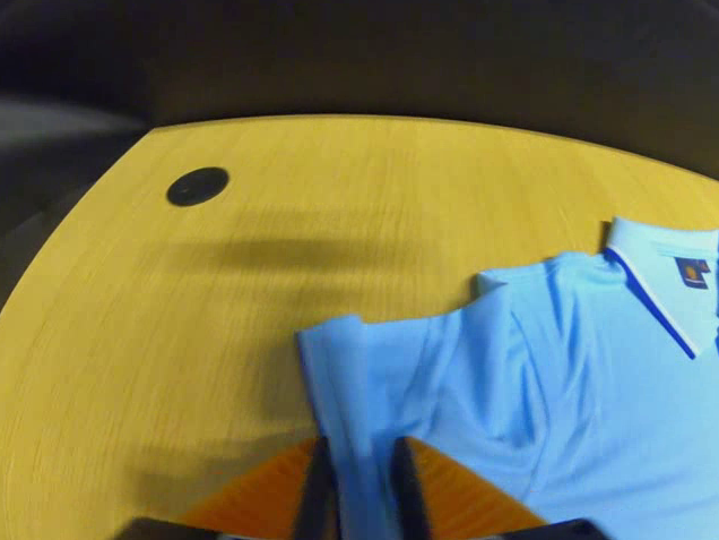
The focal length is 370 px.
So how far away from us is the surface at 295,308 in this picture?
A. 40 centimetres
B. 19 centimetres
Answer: B.
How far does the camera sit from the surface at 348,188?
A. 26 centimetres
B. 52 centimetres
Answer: A.
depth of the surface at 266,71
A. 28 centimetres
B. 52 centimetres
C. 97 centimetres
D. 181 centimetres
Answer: A.
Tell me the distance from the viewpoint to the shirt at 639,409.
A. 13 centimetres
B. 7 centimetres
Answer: A.
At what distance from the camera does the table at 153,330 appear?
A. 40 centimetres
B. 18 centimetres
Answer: B.
